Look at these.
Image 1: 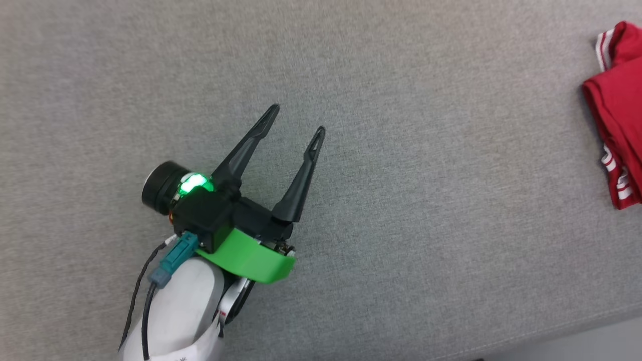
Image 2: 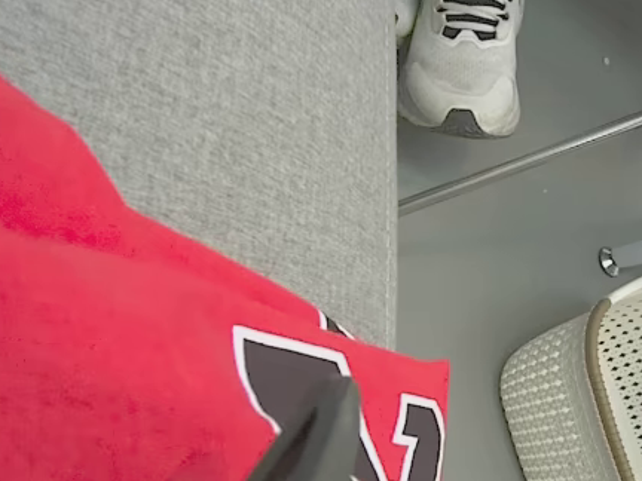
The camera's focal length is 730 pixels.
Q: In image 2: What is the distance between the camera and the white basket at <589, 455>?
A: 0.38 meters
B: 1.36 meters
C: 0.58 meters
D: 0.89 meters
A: C
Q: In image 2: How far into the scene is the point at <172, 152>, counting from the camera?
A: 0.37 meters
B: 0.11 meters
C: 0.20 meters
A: C
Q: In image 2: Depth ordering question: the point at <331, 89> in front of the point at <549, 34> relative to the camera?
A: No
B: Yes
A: B
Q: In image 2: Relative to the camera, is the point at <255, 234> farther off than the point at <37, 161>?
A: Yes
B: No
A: A
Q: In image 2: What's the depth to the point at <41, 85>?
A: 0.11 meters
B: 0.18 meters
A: B
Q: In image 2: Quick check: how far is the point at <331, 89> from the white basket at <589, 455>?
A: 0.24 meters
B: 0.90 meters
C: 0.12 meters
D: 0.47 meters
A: D
